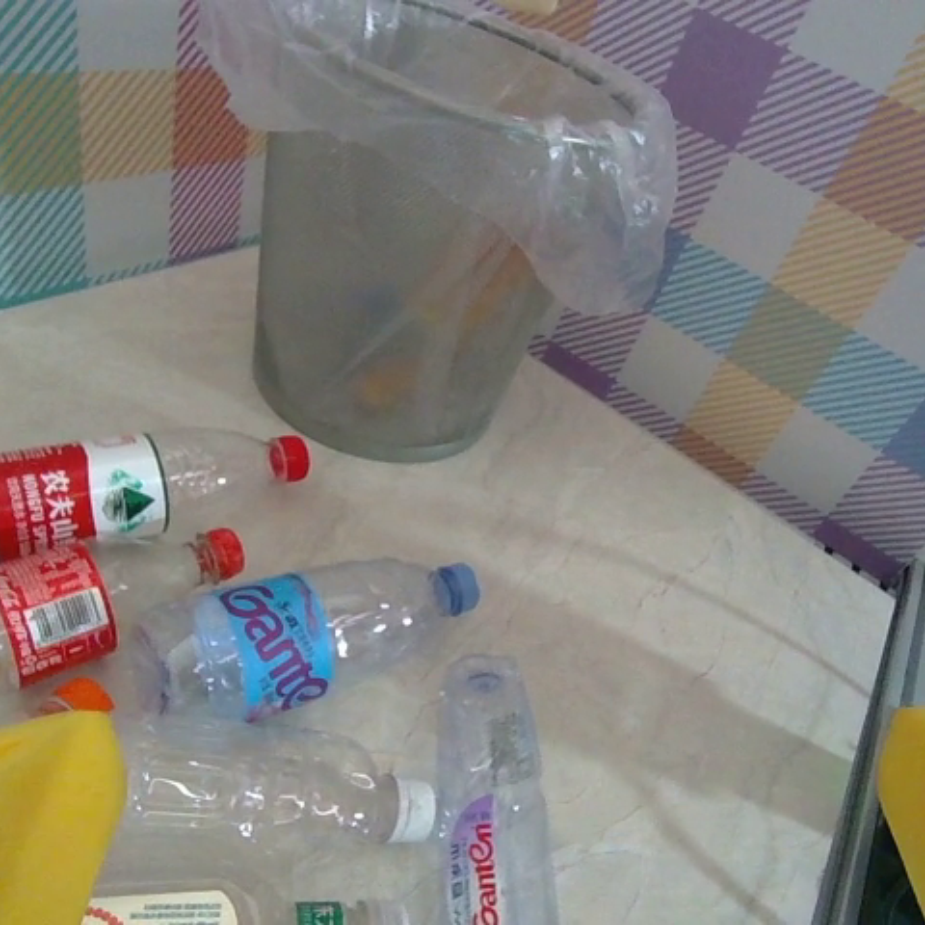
**Question:** Robot, is the blue-labelled bottle near 255,650 under 18 cm from your finger tips?
(A) No
(B) Yes
**Answer:** (A) No

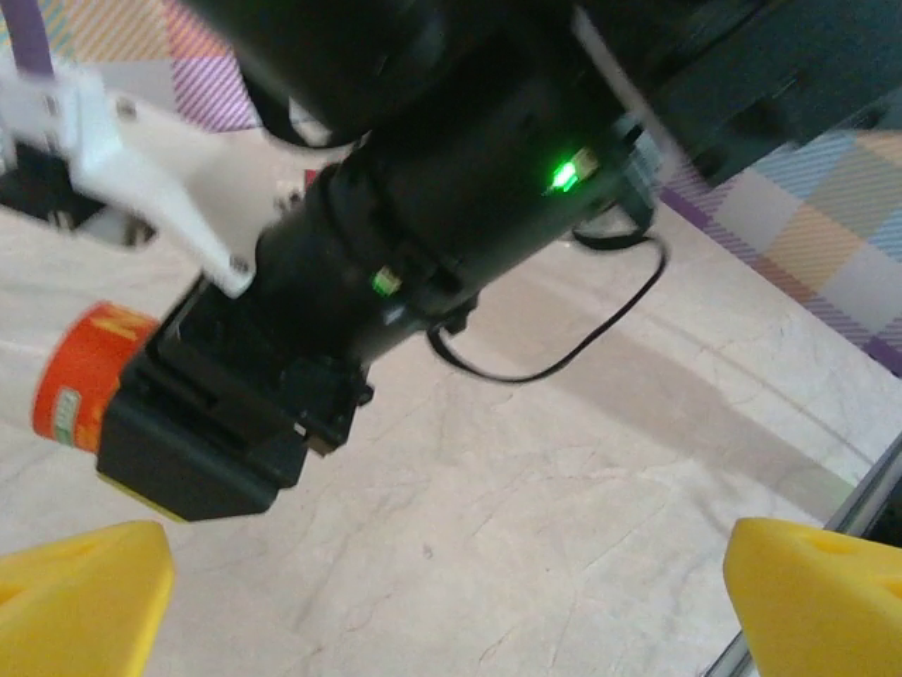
**Question:** Robot, is the orange-and-red label near 79,381 under 40 cm from your finger tips?
(A) No
(B) Yes
**Answer:** (B) Yes

